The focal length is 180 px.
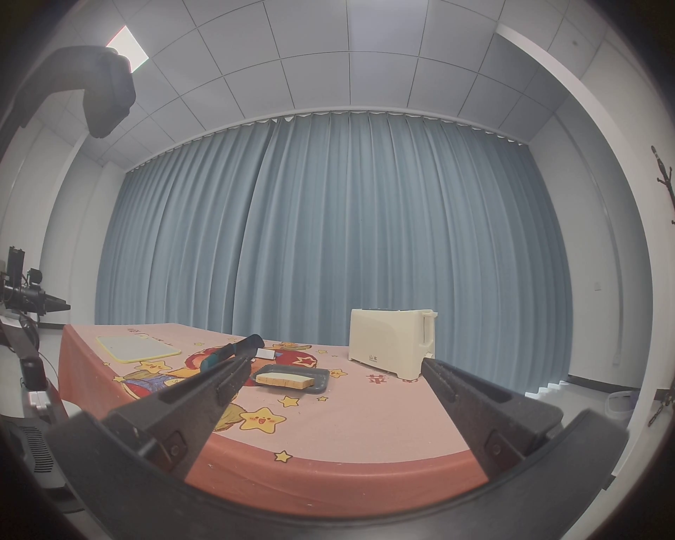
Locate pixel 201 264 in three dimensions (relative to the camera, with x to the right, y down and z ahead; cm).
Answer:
(-115.3, -4.7, 134.1)

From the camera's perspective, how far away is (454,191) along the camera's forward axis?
1.294 m

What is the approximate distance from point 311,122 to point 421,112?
1185 mm

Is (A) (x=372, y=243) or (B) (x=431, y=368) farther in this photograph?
(A) (x=372, y=243)

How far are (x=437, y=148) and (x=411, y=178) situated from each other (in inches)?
20.07

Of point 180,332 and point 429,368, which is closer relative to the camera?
point 429,368

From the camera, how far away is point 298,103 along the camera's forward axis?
1.505 metres

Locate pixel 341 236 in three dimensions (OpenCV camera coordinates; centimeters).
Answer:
(2.8, -23.9, 129.8)

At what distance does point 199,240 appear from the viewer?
141.9 cm

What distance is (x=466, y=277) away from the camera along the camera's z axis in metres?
1.174

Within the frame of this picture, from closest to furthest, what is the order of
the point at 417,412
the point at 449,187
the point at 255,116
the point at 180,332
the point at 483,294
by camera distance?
the point at 417,412 → the point at 180,332 → the point at 483,294 → the point at 449,187 → the point at 255,116

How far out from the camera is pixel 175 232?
1428 mm

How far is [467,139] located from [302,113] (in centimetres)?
177.5

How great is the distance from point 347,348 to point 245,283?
951 millimetres

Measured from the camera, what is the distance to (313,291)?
1.230 metres

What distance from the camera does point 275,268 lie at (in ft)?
4.270

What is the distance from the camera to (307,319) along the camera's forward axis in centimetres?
120.1

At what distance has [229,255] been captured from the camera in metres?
1.310

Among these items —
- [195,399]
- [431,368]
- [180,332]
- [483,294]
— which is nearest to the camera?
[195,399]

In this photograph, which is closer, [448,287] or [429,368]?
[429,368]

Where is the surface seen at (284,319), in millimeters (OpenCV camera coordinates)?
(-369, 346, 1222)

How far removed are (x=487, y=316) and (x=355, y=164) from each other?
1593 mm

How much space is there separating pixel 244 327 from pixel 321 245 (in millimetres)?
821
